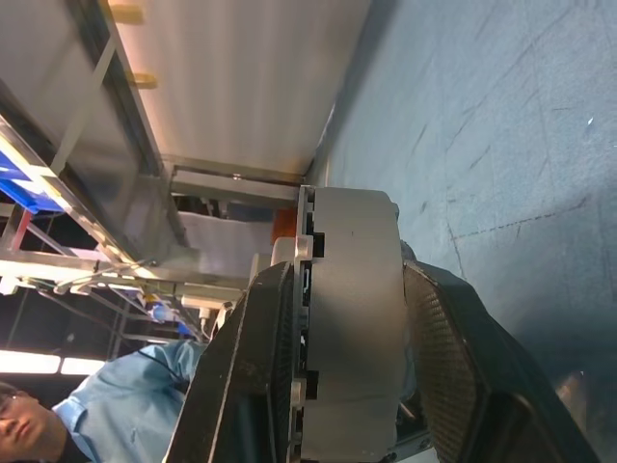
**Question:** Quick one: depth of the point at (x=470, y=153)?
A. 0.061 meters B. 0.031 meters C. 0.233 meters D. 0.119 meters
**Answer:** C

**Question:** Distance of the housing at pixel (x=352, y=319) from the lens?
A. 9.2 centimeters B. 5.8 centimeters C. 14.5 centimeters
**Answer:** A

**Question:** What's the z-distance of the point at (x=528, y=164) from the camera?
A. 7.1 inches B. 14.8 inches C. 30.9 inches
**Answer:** A

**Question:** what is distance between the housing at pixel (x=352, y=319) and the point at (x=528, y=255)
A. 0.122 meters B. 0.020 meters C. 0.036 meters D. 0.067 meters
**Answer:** A

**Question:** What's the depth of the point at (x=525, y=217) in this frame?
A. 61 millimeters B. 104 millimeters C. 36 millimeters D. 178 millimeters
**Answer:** D

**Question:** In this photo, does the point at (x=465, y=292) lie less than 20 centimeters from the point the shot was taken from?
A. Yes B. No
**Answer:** A

